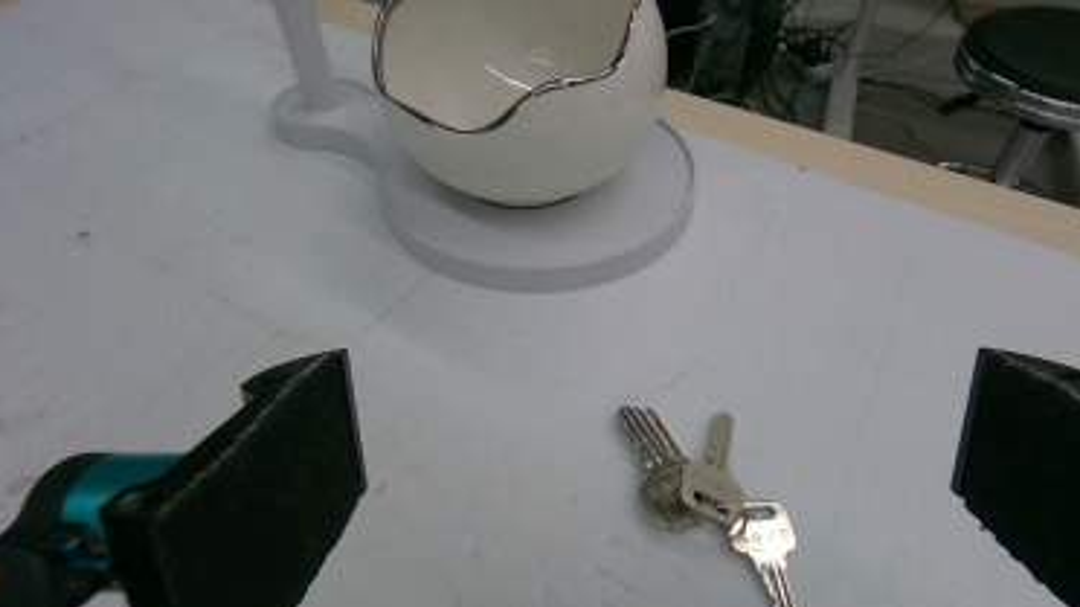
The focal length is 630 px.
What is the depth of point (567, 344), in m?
0.28
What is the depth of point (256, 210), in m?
0.33
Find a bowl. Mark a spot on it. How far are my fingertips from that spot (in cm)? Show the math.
Where the fingertips would meet: pixel (638, 384), depth ~ 11.2 cm
Bowl: pixel (515, 137), depth ~ 25.2 cm
Forward = object depth - fingertip depth = 25.2 - 11.2 = 14.0 cm
Right of the fingertips ~ -3.8 cm
Down from the fingertips ~ -9.0 cm
Distance = sqrt(forward**2 + right**2 + down**2) = sqrt(14.0**2 + (-3.8)**2 + (-9.0)**2) = 17.1 cm
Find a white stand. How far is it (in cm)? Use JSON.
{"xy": [570, 245], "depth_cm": 29.5}
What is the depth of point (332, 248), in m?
0.31
